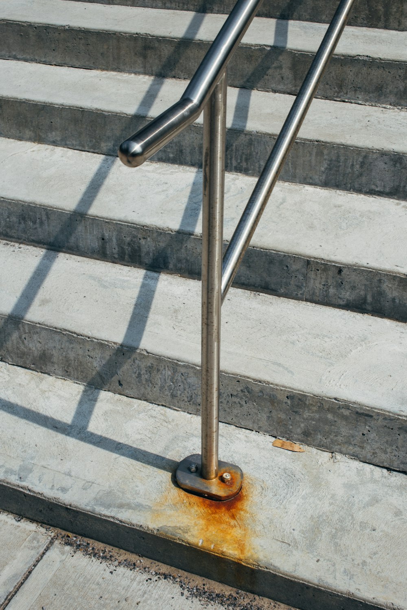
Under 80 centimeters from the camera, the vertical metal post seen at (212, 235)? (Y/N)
N
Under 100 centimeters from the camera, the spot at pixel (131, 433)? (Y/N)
N
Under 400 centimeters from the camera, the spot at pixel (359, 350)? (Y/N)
Y
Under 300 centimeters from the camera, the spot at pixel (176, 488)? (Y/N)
Y
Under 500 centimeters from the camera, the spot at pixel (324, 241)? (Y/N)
Y
